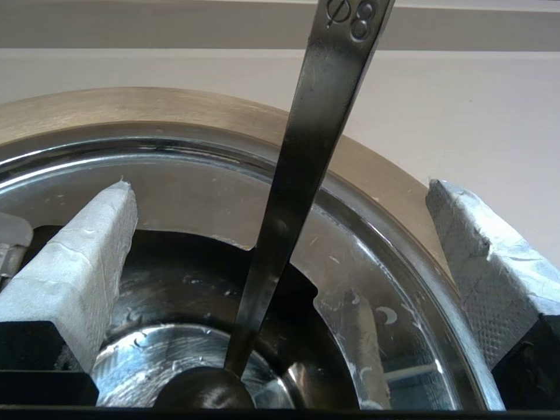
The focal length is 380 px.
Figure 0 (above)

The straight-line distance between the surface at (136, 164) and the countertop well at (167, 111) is 3.7 cm.
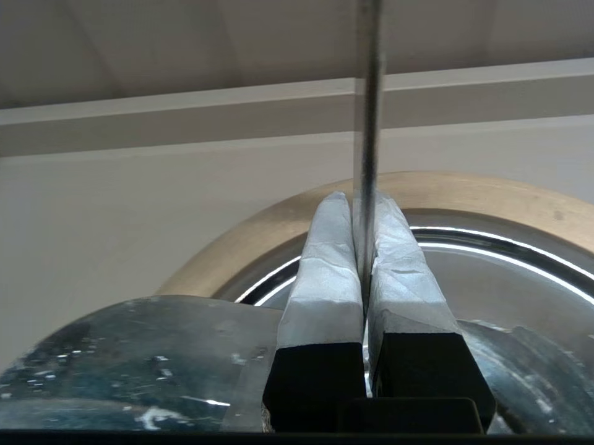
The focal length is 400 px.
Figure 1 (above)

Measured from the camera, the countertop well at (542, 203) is 20.2 cm away.
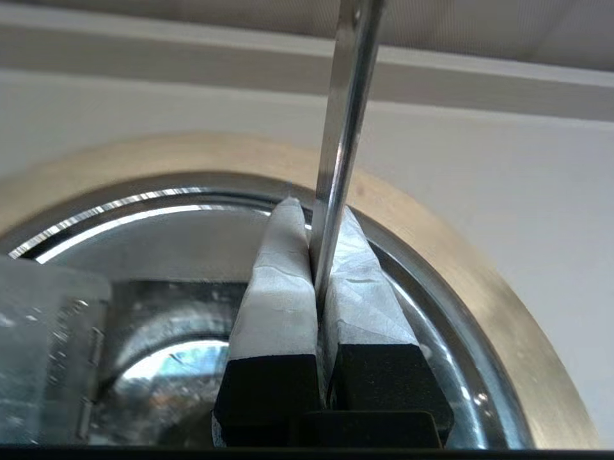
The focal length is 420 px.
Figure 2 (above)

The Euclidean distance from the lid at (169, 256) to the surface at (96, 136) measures 9.1 cm.
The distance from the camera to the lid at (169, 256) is 18.7 cm.
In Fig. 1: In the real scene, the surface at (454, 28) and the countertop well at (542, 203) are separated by 11.5 cm, point to point.
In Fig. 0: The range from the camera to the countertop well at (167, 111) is 19.2 cm.
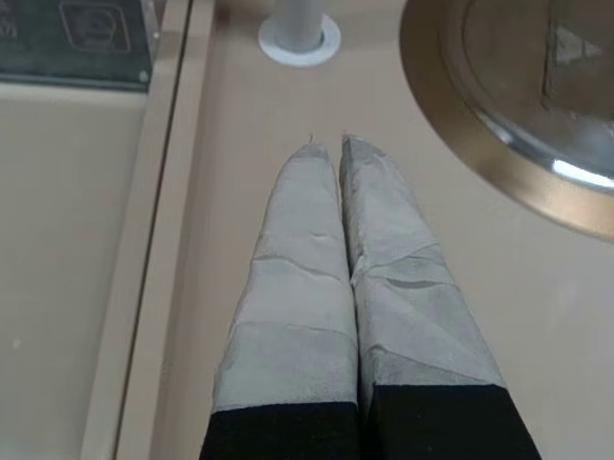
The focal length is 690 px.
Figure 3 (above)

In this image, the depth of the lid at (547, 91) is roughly 46.0 cm.
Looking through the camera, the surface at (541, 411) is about 34.5 cm away.
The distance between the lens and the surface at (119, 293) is 34.8 cm.
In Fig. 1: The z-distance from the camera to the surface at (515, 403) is 15.3 cm.
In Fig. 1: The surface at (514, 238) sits 19.4 cm from the camera.
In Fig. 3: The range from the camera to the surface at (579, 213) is 41.0 cm.
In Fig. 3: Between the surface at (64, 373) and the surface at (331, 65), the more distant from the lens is the surface at (331, 65).
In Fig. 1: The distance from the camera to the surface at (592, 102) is 23.3 cm.
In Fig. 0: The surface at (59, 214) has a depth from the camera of 15.1 cm.
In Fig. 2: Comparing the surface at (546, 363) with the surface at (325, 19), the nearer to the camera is the surface at (546, 363).
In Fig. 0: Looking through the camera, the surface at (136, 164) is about 17.2 cm away.
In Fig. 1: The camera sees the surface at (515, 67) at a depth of 23.4 cm.
